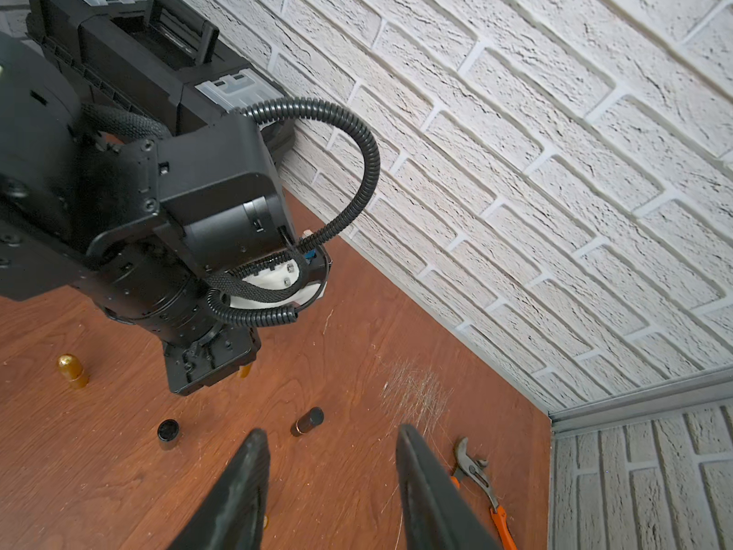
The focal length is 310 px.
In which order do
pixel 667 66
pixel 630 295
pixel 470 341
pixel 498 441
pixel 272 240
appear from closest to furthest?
pixel 272 240, pixel 667 66, pixel 630 295, pixel 498 441, pixel 470 341

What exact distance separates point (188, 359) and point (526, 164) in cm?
50.5

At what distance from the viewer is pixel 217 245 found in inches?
5.90

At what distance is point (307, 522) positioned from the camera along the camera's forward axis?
0.390 meters

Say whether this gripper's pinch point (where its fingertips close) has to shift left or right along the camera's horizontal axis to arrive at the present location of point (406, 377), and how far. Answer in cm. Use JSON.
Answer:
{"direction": "right", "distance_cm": 7.6}

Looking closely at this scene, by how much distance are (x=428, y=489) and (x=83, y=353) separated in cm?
46.7

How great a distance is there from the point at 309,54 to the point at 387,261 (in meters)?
0.400

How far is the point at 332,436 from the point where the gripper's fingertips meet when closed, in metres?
0.402

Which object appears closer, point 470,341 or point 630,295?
point 630,295

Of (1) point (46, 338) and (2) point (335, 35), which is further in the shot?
(2) point (335, 35)

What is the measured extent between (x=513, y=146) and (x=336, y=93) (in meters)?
0.308

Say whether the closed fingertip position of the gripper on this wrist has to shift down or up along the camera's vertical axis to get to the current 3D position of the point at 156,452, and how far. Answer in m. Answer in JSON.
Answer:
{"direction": "down", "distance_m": 0.147}

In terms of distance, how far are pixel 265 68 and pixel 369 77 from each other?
0.737 ft

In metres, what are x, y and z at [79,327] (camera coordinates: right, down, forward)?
(-0.370, 0.063, 0.365)

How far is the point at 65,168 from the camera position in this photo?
0.108 m

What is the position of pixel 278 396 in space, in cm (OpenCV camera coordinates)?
(-13.2, 16.6, 44.6)

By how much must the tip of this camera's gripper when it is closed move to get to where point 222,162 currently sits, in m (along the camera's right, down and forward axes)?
(-0.057, -0.097, 0.038)

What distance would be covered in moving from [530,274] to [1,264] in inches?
25.14

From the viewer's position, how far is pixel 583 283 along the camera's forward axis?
54.9 cm

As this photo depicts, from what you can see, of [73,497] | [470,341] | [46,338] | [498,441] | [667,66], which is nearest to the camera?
[73,497]

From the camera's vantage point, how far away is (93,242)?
119 millimetres

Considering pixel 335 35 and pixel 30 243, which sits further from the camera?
pixel 335 35

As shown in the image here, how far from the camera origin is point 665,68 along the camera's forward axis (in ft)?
1.238

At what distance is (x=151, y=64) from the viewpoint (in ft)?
1.387

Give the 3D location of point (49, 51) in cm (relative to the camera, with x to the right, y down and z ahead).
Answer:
(-53.1, -34.9, 46.3)

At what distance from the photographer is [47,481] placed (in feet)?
0.955

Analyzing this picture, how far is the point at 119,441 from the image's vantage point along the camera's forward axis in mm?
334
